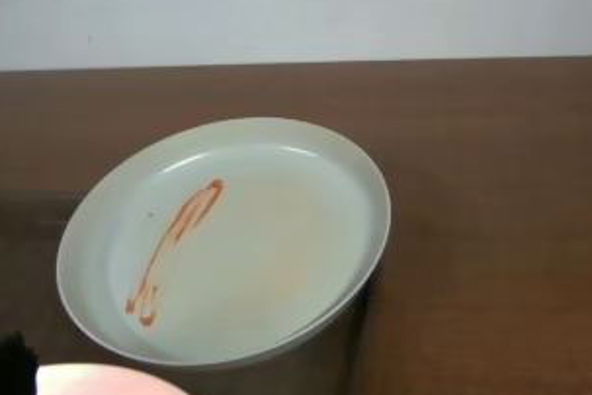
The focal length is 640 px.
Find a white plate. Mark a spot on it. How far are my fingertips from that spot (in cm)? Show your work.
Where the fingertips would meet: pixel (331, 365), depth ≈ 9.5 cm
White plate: pixel (223, 243), depth ≈ 38.4 cm
Ahead = object depth - fingertip depth = 38.4 - 9.5 = 28.9 cm
Right of the fingertips ≈ -6.5 cm
Down from the fingertips ≈ 3.2 cm
Total distance = √(ahead² + right² + down²) = √(28.9² + (-6.5)² + 3.2²) = 29.8 cm
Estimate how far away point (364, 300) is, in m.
0.34
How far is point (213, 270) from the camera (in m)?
0.37
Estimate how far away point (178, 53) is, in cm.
64.7
